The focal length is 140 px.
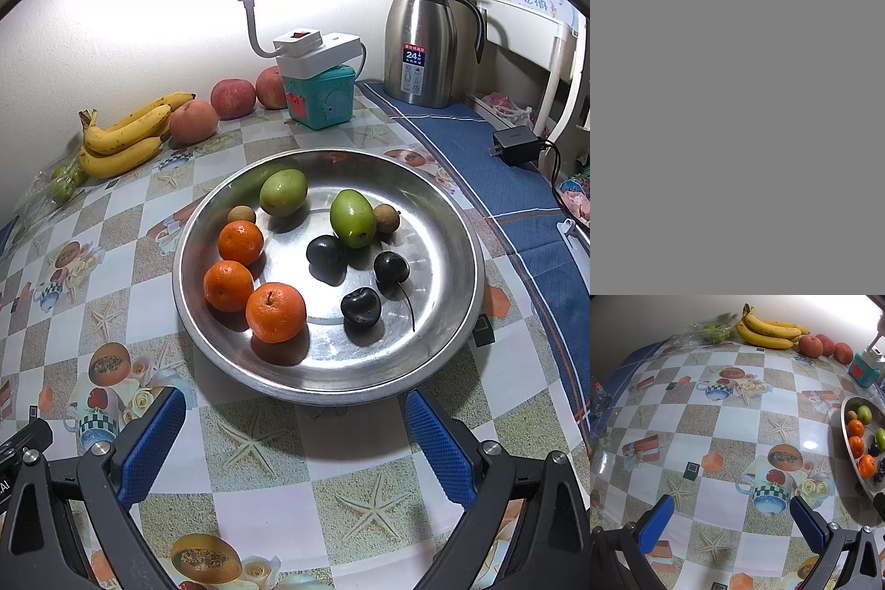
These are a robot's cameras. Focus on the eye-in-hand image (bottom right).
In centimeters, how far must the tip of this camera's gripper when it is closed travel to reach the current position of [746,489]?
5.0

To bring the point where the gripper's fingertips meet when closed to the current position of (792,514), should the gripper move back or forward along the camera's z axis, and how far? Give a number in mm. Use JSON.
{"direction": "back", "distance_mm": 29}

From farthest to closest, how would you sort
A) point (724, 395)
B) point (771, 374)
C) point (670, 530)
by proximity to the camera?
point (771, 374) → point (724, 395) → point (670, 530)

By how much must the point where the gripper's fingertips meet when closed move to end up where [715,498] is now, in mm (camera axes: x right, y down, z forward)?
(-21, 26, 40)

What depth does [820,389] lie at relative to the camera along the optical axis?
0.245 m

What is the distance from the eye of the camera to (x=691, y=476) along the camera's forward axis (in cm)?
18.1

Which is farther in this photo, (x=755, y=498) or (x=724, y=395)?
(x=724, y=395)

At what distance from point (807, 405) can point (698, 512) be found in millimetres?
248

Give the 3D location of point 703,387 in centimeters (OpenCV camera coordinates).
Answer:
(-6.5, -10.9, 25.3)

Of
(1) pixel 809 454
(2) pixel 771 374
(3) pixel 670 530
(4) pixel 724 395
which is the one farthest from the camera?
(2) pixel 771 374

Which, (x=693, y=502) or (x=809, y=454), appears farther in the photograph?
(x=809, y=454)

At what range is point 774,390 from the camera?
0.792 feet

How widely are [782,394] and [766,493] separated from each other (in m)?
0.174

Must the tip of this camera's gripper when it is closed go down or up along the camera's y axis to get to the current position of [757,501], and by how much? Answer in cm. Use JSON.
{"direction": "down", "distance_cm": 2.7}

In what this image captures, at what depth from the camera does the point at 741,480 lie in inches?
6.95

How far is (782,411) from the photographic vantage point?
0.222 m

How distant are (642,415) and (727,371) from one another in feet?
0.659

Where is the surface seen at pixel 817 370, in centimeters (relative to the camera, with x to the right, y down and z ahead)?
(19.8, -18.2, 27.2)

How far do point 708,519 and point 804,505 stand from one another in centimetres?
12.4

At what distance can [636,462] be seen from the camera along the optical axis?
19.3 cm

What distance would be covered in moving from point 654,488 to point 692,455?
0.079 m

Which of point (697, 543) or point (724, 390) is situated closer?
point (697, 543)

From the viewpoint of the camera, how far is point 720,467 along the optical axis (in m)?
0.185

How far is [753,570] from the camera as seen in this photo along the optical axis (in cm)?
12.3

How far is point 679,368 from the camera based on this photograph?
29.0 centimetres

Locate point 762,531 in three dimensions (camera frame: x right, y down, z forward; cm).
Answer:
(3.3, 11.1, 14.7)

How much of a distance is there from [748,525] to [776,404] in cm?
19.3
